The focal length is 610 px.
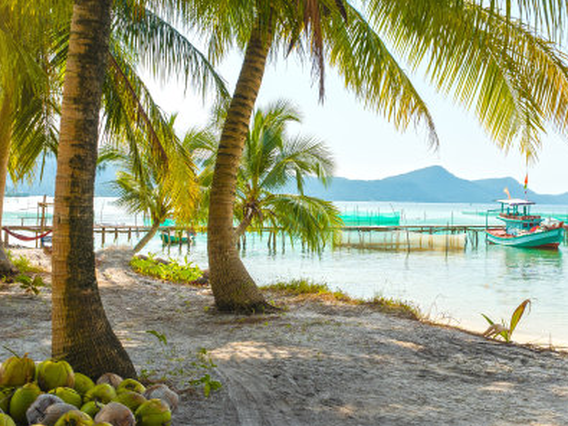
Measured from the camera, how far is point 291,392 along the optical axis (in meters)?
4.79

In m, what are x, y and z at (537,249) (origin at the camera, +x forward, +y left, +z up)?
(42.37, -17.65, -2.55)

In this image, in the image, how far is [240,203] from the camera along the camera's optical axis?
1628 centimetres

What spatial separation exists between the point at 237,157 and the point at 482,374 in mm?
4092

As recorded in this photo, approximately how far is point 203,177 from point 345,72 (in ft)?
30.6

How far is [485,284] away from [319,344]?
1910 cm

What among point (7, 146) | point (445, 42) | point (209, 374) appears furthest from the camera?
point (7, 146)

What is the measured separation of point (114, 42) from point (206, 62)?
155 centimetres

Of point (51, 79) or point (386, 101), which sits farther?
point (51, 79)

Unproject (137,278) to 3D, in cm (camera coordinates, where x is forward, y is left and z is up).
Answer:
(1237, 296, -132)

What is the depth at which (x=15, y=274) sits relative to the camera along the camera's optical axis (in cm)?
1091

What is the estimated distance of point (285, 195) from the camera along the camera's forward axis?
52.4ft

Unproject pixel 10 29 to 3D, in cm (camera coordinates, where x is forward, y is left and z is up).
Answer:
(955, 430, 289)

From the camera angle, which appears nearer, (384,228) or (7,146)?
(7,146)

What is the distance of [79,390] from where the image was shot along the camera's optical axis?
12.2 ft

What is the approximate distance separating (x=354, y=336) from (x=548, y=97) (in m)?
3.46

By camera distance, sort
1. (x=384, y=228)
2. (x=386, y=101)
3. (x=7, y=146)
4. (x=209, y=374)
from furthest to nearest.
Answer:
(x=384, y=228) > (x=7, y=146) > (x=386, y=101) > (x=209, y=374)

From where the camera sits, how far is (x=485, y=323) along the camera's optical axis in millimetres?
13744

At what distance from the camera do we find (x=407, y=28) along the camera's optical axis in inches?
293

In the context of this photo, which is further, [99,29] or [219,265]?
[219,265]

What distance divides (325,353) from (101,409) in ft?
9.77

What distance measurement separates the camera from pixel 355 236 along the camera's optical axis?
2156 inches

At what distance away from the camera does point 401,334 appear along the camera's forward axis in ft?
23.0
